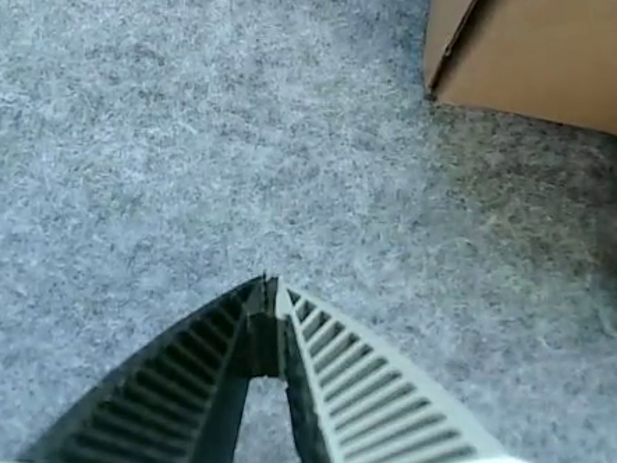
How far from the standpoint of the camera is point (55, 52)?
145 millimetres

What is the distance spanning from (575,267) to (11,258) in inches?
4.98

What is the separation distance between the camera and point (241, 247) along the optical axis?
142 millimetres

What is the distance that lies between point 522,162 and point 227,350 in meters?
0.09

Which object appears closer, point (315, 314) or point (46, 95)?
point (315, 314)

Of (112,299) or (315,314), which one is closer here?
(315,314)

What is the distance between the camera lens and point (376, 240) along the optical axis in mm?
144

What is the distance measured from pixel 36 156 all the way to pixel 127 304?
40 mm

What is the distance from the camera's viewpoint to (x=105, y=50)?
146 millimetres

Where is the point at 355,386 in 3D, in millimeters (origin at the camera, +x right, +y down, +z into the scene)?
(7, 23, 95)

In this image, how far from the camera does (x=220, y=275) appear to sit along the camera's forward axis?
5.54 inches

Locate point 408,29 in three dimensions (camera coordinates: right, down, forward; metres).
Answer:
(0.025, -0.049, 0.153)

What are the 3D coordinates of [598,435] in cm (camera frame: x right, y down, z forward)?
(6.2, 4.4, 14.2)

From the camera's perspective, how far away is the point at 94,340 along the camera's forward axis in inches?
5.39

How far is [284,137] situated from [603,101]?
0.228 feet

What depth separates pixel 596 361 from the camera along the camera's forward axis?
0.14m

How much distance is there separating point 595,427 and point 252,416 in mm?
74

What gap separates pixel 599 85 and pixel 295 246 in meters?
0.07

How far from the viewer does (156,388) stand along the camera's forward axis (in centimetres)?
9.4

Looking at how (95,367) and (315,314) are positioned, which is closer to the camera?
(315,314)

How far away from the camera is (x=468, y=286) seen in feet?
0.47
